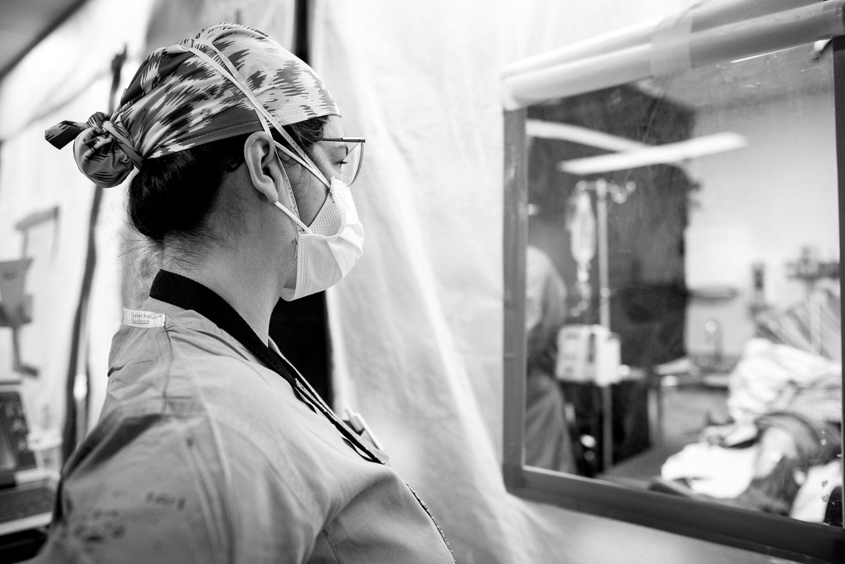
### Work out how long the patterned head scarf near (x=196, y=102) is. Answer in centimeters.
Approximately 25.5cm.

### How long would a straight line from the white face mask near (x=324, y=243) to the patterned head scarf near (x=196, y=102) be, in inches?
Approximately 7.4in.

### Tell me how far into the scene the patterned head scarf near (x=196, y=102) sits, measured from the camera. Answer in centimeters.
Approximately 67.7cm.

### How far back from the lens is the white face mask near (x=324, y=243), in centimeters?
Approximately 75.9cm.

